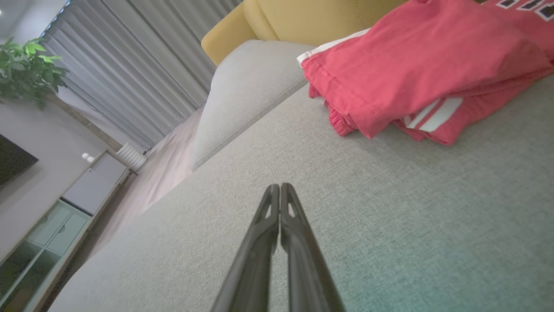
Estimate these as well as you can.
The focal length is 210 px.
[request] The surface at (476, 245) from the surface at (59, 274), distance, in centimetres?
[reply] roughly 247.5 cm
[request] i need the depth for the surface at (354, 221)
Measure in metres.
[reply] roughly 0.156 m
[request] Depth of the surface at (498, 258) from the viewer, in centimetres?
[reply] roughly 10.3 cm
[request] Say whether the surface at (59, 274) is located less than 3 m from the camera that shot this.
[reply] yes
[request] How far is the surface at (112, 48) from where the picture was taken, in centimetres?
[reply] roughly 292.6 cm
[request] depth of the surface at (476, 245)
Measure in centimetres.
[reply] roughly 11.2 cm
